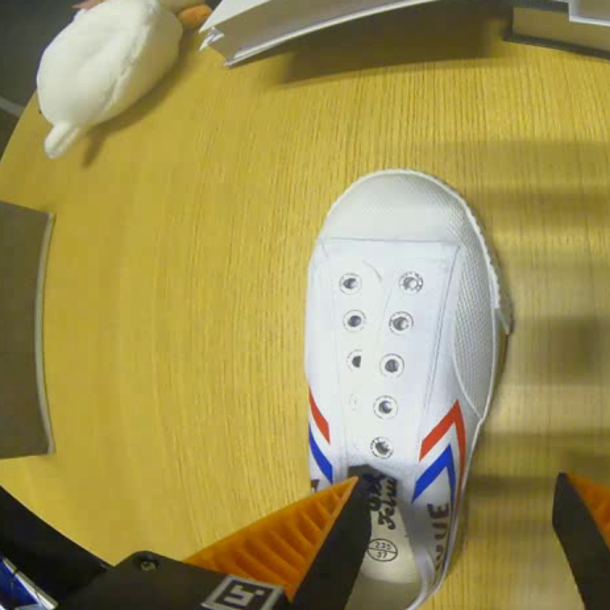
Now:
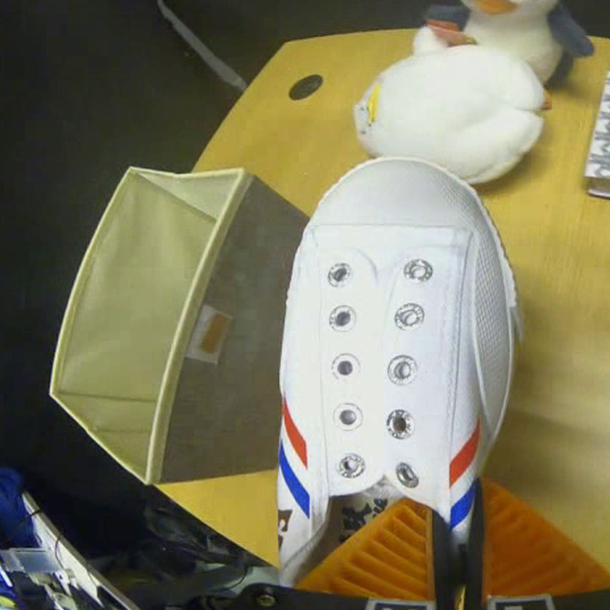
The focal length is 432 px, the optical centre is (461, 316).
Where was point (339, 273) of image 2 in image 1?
moved
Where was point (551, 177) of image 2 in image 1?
[198, 73]
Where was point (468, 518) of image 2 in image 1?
on the gripper
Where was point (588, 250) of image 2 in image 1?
[220, 119]
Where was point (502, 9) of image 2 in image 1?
out of view
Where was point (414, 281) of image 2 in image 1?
moved
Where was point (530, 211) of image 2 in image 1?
[174, 110]
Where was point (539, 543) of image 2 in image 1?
on the gripper
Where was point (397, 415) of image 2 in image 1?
moved
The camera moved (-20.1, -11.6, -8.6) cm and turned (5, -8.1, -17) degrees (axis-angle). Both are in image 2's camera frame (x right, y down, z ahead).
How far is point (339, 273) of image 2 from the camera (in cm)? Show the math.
Same point in image 1: it moved, so can't triangulate
Estimated depth ≈ 12.9 cm
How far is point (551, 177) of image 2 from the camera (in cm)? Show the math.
Same point in image 1: (198, 73)
Lens distortion: too large to triangulate
Estimated depth ≈ 40.1 cm
